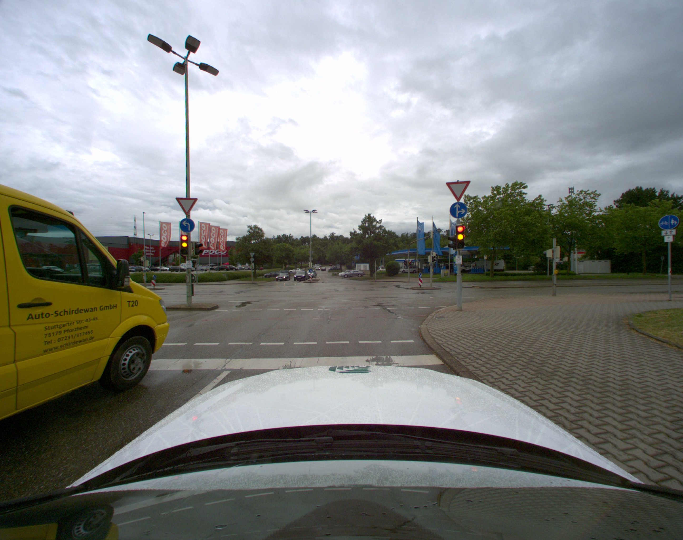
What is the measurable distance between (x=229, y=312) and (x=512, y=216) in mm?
32017

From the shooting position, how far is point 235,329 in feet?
21.9

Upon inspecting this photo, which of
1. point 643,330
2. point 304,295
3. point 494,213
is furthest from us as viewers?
point 494,213

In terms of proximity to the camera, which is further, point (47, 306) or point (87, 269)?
point (87, 269)

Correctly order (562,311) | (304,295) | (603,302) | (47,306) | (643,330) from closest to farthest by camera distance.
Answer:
(47,306) < (643,330) < (562,311) < (603,302) < (304,295)

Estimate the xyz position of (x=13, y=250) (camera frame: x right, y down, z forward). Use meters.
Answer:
(-2.80, -0.15, 2.15)

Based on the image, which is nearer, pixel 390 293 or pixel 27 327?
pixel 27 327

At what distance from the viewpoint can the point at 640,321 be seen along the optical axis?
611 centimetres

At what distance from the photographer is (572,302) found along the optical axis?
10.1 metres

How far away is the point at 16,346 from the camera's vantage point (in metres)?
2.15

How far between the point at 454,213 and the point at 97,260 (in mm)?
9352

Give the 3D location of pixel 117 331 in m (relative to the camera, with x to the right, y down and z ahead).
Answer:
(-2.80, 0.76, 3.12)

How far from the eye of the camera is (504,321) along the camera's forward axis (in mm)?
6778

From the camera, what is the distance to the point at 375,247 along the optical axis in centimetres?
4496

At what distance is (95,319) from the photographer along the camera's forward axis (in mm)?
2855

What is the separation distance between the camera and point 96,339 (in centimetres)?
288

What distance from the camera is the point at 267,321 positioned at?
312 inches

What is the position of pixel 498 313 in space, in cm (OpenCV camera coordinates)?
(480, 139, 804)

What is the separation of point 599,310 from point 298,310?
10164 millimetres

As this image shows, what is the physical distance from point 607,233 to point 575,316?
3873cm

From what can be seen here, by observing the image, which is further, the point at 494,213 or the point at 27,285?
the point at 494,213

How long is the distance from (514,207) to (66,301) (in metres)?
37.5

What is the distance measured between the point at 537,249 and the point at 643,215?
693 inches
